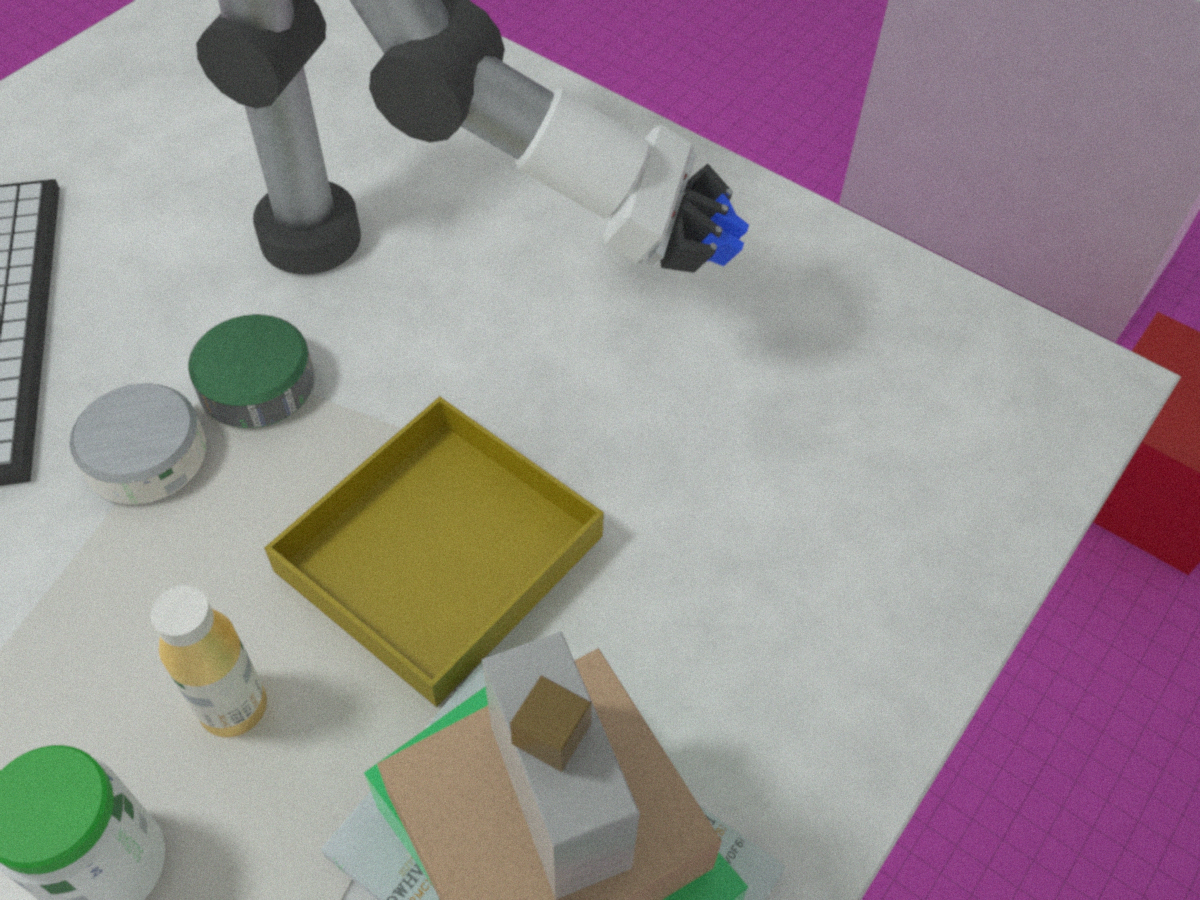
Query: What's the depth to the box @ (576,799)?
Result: I'd estimate 51.4 centimeters.
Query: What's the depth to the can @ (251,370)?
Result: I'd estimate 85.7 centimeters.
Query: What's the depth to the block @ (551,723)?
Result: I'd estimate 50.7 centimeters.
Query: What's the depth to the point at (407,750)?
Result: I'd estimate 60.9 centimeters.
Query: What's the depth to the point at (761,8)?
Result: I'd estimate 270.3 centimeters.
